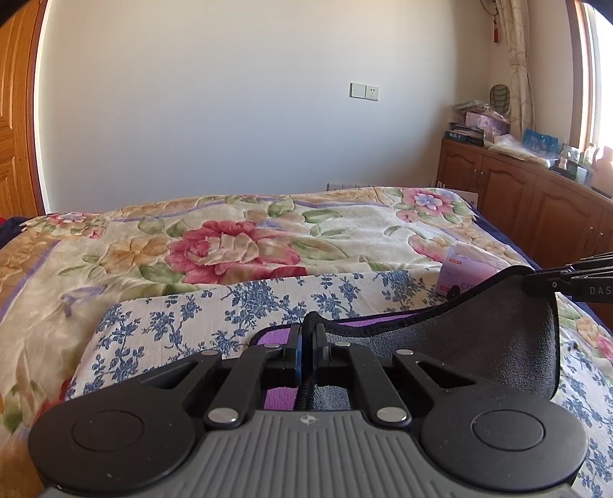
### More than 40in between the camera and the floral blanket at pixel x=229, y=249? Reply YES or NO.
NO

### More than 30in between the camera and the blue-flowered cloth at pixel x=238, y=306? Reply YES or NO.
NO

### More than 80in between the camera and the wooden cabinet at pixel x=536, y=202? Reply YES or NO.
NO

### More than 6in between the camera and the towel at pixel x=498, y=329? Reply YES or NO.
YES

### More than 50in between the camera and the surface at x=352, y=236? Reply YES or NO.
NO

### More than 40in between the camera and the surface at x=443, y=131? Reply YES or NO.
YES

